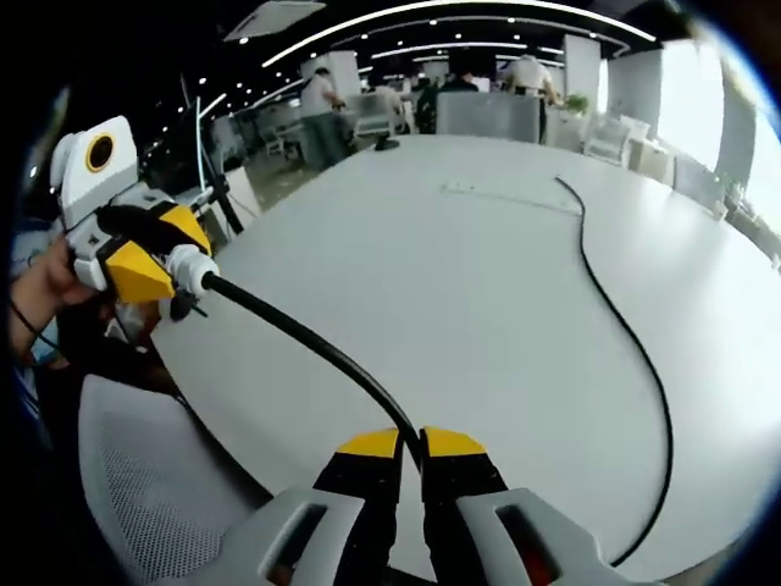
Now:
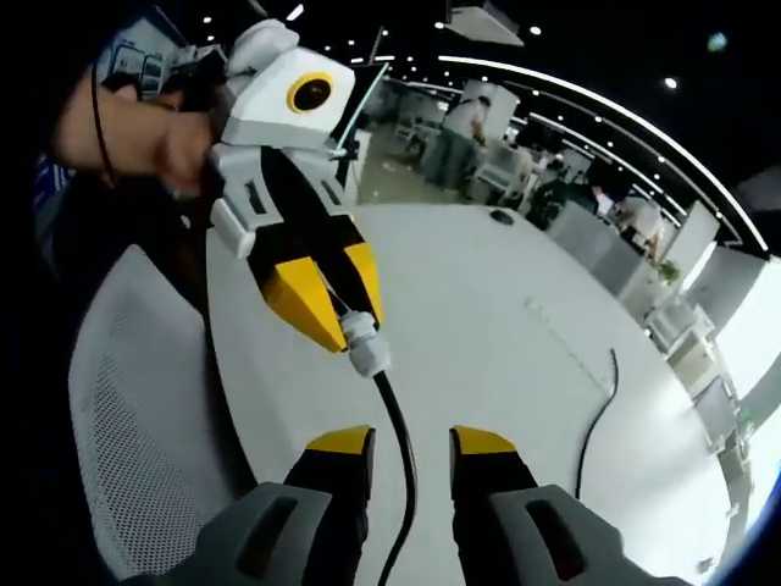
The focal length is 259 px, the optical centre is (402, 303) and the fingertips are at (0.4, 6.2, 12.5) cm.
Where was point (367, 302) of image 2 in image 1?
[187, 238]
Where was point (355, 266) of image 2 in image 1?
[171, 223]
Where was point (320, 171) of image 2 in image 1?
[140, 193]
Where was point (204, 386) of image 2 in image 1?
[204, 449]
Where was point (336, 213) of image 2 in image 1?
[153, 205]
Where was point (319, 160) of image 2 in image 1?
[138, 188]
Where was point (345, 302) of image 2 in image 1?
[164, 252]
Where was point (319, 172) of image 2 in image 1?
[139, 195]
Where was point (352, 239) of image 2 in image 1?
[166, 210]
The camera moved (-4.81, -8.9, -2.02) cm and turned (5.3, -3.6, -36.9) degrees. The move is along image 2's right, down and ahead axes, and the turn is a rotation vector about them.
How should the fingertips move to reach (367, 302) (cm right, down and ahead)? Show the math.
Match in image 1: (187, 238)
Lens distortion: too large to triangulate
Depth by eye: about 13.3 cm
Right of the camera = (x - centre x) * depth / focal length = (367 - 402) * 13.3 / 259 = -1.8 cm
Down from the camera = (y - centre y) * depth / focal length = (302 - 303) * 13.3 / 259 = -0.1 cm
Offset = (right, down, depth) - fingertips = (-1.8, -0.1, 13.3) - (0.4, 6.2, 12.5) = (-2.2, -6.3, 0.8) cm
Between the fingers? no
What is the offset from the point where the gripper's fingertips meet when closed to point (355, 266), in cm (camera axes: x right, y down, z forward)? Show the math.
Match in image 1: (171, 223)
Lens distortion: too large to triangulate
Depth by eye: about 13.4 cm
Right of the camera = (x - centre x) * depth / focal length = (355 - 402) * 13.4 / 259 = -2.4 cm
Down from the camera = (y - centre y) * depth / focal length = (266 - 303) * 13.4 / 259 = -1.9 cm
Offset = (right, down, depth) - fingertips = (-2.4, -1.9, 13.4) - (0.4, 6.2, 12.5) = (-2.8, -8.1, 0.9) cm
Between the fingers? no
